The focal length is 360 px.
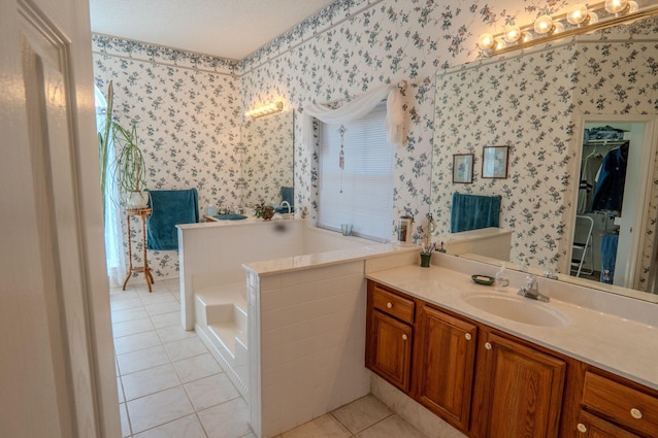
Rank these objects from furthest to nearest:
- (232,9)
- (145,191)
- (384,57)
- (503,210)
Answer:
1. (145,191)
2. (232,9)
3. (384,57)
4. (503,210)

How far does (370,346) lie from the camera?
2295 millimetres

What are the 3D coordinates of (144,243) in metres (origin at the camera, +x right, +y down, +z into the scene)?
(-2.21, 0.30, 4.31)

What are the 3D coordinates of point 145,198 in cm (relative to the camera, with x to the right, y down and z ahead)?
(-208, -23, 407)

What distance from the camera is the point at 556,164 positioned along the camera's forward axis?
1834 millimetres

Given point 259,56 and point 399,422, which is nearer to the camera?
point 399,422

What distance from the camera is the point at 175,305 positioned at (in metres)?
3.87

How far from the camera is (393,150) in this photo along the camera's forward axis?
2809 mm

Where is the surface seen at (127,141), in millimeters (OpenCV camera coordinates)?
(-2370, -909, 4215)

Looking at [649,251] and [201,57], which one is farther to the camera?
[201,57]

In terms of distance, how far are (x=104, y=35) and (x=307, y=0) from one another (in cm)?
248

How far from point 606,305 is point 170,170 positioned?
4523mm

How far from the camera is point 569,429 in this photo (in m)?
1.35

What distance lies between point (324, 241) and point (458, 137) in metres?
1.72

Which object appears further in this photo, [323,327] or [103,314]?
[323,327]

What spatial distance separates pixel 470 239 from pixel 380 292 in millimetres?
695

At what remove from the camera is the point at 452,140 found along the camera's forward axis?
2311 millimetres

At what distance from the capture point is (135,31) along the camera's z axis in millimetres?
3854

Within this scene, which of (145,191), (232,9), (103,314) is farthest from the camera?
(145,191)

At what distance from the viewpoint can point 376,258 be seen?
2297 mm

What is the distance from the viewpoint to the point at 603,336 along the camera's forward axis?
146 centimetres

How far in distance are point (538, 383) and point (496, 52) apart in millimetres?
1726

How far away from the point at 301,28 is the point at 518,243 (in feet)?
9.46
